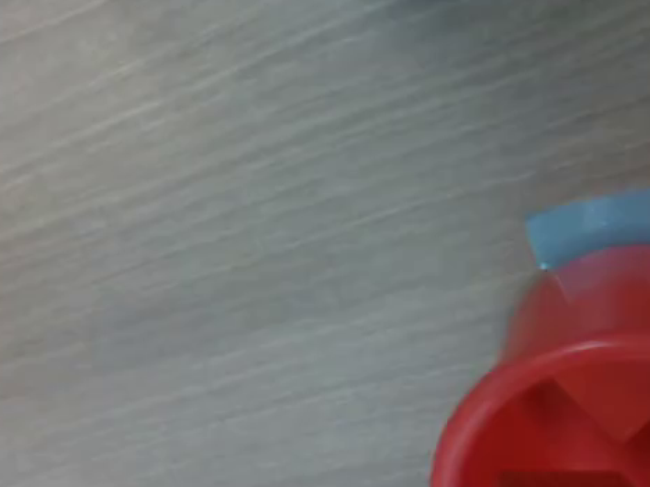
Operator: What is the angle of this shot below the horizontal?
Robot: 61 deg
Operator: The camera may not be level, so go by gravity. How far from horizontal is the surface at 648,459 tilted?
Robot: 3 deg
